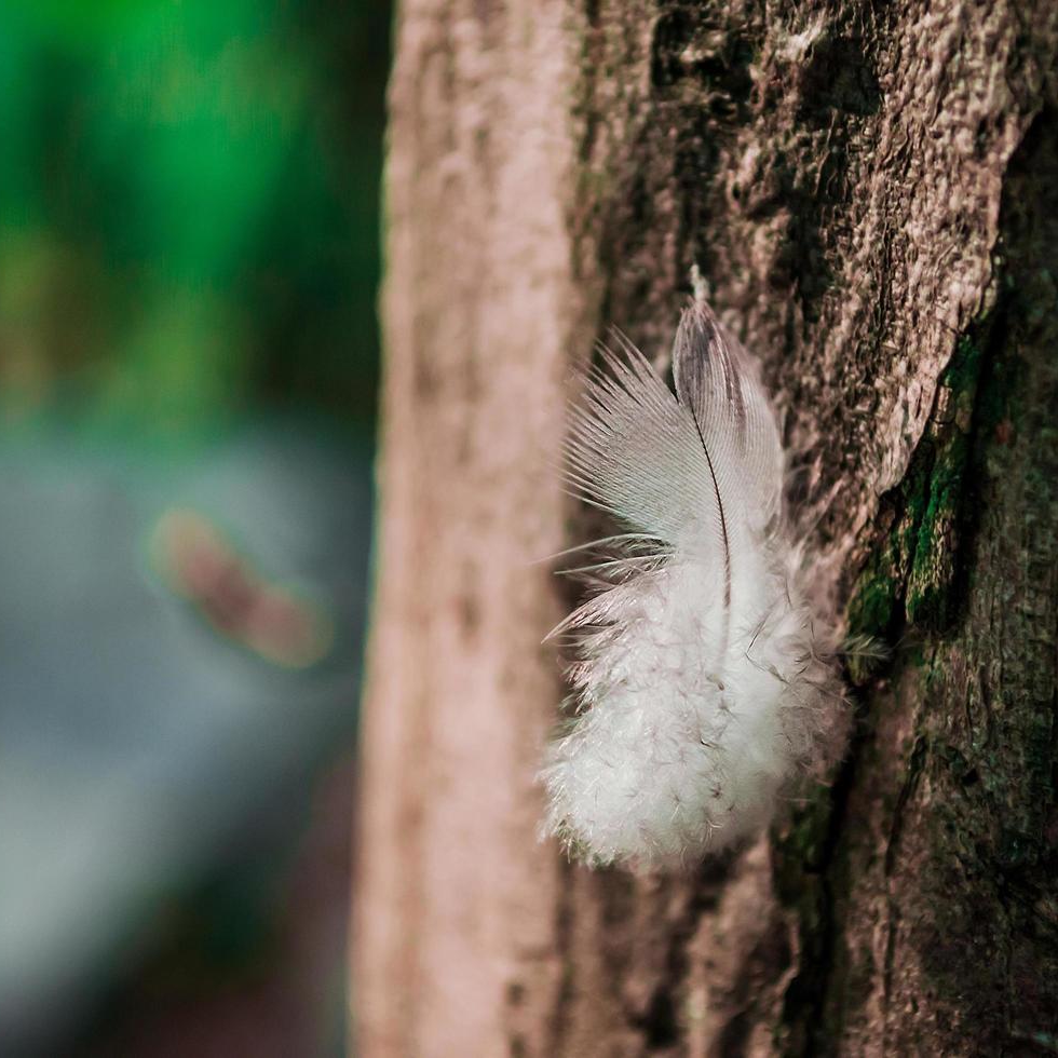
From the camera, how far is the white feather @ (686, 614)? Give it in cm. 12.6 centimeters
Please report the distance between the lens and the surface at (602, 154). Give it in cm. 12.6 centimeters
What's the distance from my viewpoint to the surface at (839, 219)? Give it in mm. 119 millimeters
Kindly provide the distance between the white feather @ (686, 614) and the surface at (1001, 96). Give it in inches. 2.2 inches
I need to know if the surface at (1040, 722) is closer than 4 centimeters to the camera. No
